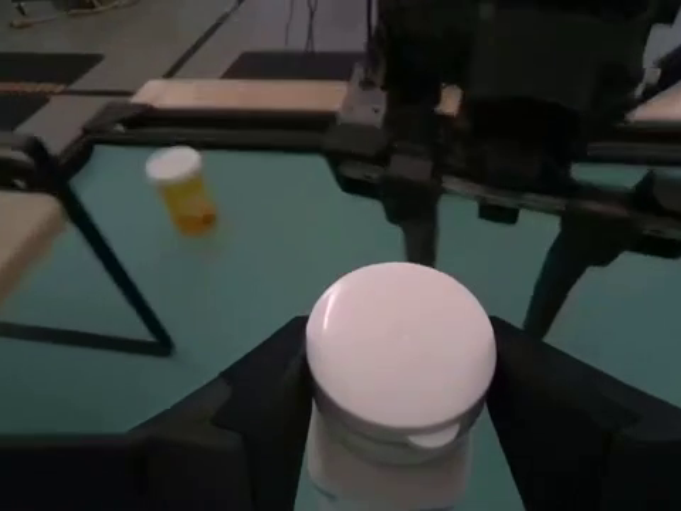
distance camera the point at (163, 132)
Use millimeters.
Approximately 560 mm
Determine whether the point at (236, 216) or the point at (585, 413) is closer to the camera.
The point at (585, 413)
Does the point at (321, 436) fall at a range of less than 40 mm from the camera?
No
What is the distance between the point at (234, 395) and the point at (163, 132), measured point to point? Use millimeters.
Approximately 555 mm
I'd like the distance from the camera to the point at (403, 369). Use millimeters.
Approximately 85 mm
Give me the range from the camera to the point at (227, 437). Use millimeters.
Approximately 57 mm
